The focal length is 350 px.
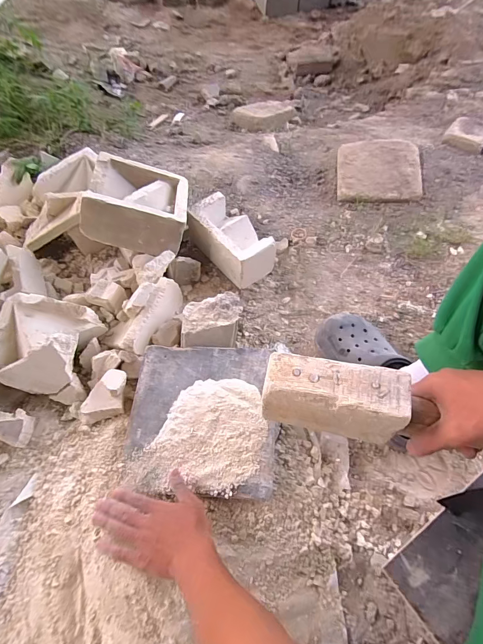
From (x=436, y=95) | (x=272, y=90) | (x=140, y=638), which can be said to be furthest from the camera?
(x=272, y=90)

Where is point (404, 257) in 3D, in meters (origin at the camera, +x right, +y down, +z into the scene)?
(0.376, -0.147, 0.799)

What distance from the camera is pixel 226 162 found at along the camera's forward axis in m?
0.983

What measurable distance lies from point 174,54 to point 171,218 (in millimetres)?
1533

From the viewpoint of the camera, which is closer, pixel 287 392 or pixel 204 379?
pixel 287 392

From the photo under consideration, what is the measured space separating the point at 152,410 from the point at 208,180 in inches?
25.22

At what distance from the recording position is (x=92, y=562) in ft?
1.553

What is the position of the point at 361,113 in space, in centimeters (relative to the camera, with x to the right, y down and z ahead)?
(47.1, -81.1, 137.8)

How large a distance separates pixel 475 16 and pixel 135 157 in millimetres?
1324

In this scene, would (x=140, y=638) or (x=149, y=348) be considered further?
(x=149, y=348)

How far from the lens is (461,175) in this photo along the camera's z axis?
87.5cm

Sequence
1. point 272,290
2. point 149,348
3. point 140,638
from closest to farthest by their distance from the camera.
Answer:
point 140,638
point 149,348
point 272,290

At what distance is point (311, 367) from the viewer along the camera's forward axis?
0.338 m

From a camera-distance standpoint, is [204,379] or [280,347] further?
[280,347]

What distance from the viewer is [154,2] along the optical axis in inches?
75.03

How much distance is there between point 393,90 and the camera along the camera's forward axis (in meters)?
1.354

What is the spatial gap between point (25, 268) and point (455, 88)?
55.29 inches

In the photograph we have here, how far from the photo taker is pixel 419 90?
4.032ft

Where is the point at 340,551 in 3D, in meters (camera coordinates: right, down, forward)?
(0.151, 0.353, 0.519)

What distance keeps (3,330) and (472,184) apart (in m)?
1.099

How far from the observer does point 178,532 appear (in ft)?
1.423

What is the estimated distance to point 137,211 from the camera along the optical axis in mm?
687

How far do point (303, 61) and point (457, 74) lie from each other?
67.1cm
